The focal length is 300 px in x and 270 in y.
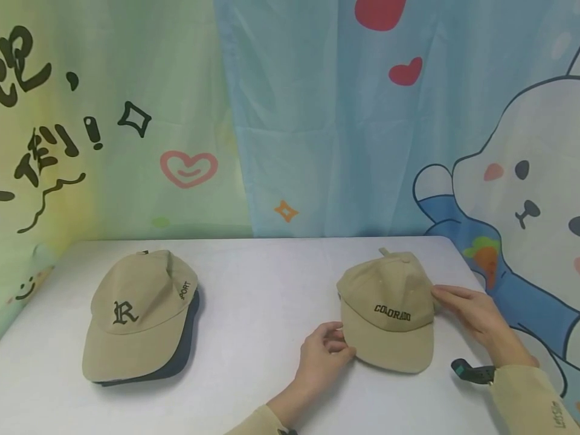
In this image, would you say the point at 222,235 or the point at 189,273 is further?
the point at 222,235

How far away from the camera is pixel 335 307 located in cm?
61.7

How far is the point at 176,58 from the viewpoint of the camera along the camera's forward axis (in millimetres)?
498

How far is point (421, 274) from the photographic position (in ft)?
1.870

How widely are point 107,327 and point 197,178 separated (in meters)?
0.372

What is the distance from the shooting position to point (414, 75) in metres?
0.536

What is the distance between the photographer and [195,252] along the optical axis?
74.3cm

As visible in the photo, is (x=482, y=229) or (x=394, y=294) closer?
(x=394, y=294)

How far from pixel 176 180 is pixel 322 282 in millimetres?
420

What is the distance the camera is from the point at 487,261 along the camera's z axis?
2.374 ft

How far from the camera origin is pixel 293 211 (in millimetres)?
725

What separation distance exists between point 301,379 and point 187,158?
510mm

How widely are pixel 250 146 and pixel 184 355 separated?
45.7 cm

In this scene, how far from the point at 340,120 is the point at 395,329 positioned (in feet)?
1.465

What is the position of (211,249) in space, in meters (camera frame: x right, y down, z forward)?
(-0.200, 0.090, 0.755)

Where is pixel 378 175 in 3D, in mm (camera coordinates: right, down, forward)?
(200, -107, 679)

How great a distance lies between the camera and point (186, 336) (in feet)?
1.749

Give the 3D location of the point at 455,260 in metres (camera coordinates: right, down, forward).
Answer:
(0.389, 0.113, 0.714)

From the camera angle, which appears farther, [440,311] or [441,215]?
[441,215]

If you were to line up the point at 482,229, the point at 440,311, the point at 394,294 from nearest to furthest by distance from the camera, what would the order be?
the point at 394,294 → the point at 440,311 → the point at 482,229

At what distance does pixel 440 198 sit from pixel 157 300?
0.672 meters

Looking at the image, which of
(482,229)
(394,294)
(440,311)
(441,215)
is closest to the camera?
(394,294)

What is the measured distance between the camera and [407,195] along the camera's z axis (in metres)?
0.731
